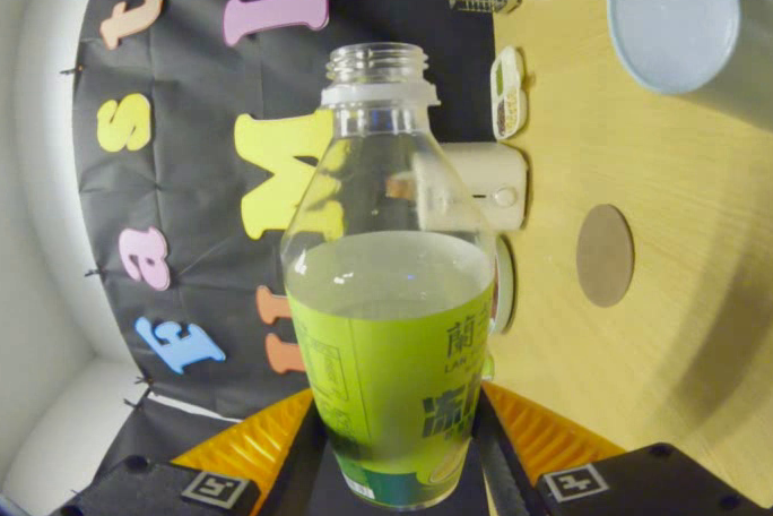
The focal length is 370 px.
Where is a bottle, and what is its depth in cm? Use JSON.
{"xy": [387, 246], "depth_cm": 8.0}
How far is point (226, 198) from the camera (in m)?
0.84
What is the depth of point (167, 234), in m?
0.88
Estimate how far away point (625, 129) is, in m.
0.28
